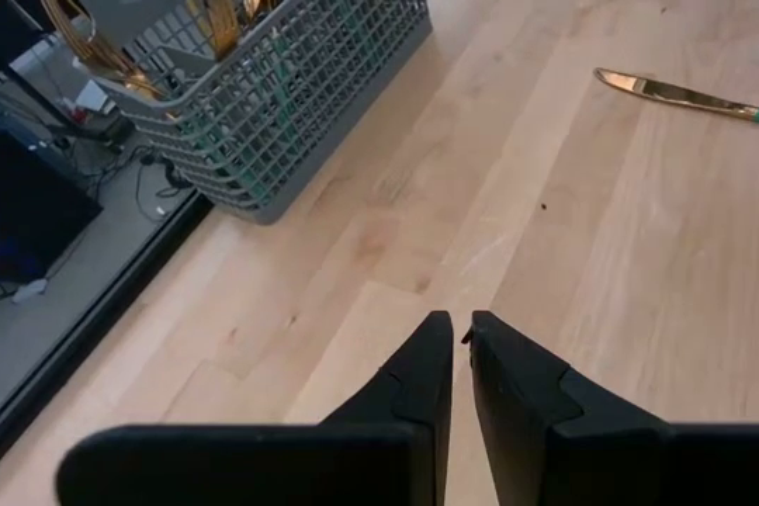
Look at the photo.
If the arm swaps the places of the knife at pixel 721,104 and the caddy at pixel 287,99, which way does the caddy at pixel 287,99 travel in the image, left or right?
right
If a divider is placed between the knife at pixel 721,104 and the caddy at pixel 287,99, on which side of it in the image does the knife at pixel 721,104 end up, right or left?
right
